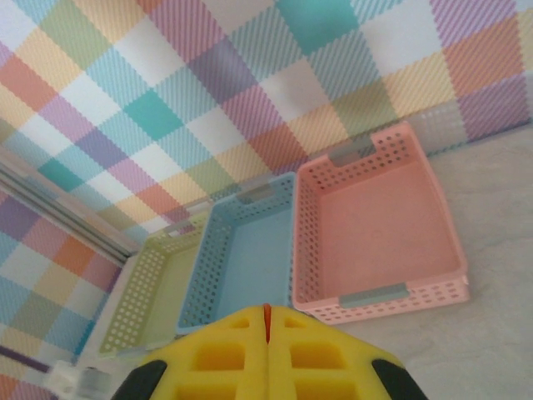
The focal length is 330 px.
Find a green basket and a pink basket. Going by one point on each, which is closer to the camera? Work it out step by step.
Green basket: at (146, 312), depth: about 72.1 cm
Pink basket: at (378, 252), depth: about 50.1 cm
Depths: 50.1 < 72.1
Closer: pink basket
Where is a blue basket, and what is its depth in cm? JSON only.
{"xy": [243, 262], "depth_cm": 65.8}
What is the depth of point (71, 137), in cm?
70.3
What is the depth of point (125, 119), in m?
0.643
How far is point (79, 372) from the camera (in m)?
0.307
